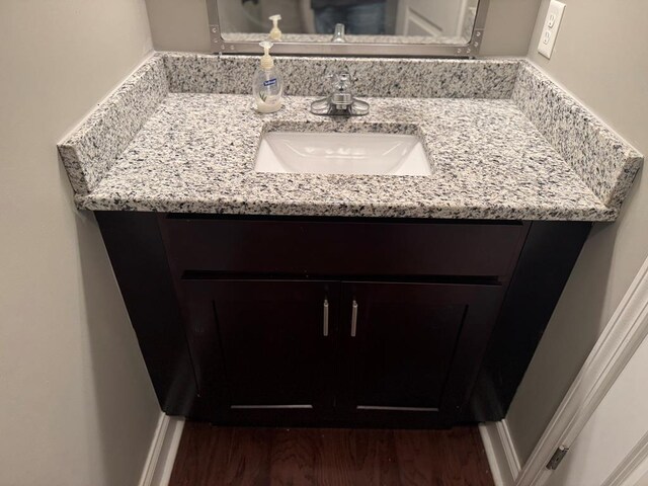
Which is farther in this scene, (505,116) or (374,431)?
(374,431)

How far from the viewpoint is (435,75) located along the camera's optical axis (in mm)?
1168

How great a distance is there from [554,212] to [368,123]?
0.48 metres

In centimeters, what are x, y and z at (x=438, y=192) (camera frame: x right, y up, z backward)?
(21, 9, -83)

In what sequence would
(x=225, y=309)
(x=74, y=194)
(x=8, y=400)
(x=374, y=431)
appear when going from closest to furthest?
(x=8, y=400)
(x=74, y=194)
(x=225, y=309)
(x=374, y=431)

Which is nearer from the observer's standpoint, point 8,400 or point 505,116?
point 8,400

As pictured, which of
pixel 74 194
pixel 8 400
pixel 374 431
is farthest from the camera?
pixel 374 431

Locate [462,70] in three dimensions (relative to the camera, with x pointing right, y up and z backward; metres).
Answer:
(0.35, 0.44, -1.16)

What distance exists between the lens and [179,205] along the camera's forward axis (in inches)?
31.6

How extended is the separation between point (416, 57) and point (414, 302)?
0.63 metres

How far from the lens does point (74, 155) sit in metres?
0.76

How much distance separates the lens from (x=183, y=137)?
39.4 inches

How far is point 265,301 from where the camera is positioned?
99cm

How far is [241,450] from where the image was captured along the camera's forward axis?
132 centimetres

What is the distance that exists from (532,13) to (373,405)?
3.52 feet

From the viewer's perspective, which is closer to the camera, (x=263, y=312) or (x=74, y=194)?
(x=74, y=194)

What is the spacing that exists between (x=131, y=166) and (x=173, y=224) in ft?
0.51

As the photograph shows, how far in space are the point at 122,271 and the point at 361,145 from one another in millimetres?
624

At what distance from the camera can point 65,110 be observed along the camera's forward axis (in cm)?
77

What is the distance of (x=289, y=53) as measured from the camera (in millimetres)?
1156

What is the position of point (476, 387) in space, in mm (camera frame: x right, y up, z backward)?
(390, -369, -1166)

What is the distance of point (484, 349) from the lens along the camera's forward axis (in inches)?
42.1

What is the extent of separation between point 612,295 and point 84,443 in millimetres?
1004
